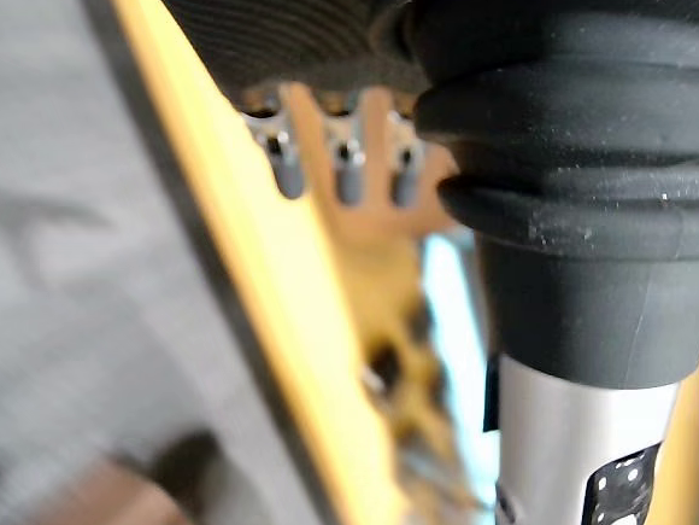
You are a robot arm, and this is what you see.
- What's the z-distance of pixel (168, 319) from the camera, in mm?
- About 629 millimetres from the camera.
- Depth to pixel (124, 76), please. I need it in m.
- Depth: 0.591 metres.
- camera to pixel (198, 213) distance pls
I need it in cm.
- Its depth is about 68.1 centimetres.
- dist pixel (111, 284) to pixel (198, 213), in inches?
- Around 7.4 inches.
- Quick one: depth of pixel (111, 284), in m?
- The depth is 0.564 metres.
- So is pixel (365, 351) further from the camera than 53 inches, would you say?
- no
